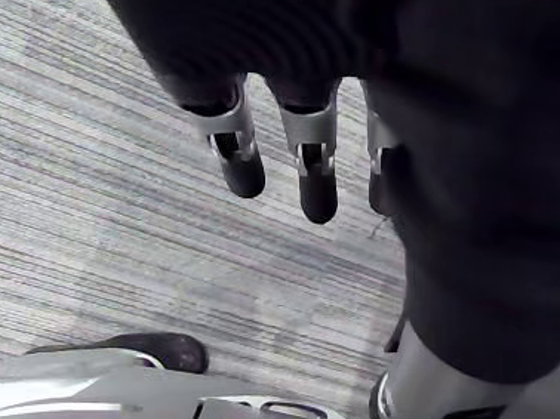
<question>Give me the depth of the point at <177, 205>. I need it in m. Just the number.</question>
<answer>0.561</answer>
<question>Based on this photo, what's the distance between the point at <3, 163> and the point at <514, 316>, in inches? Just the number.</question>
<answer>22.4</answer>
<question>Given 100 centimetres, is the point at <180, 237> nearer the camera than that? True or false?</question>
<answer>True.</answer>
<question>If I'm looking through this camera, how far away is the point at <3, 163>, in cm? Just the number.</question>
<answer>54.1</answer>
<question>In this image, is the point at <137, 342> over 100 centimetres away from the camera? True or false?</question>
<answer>False.</answer>
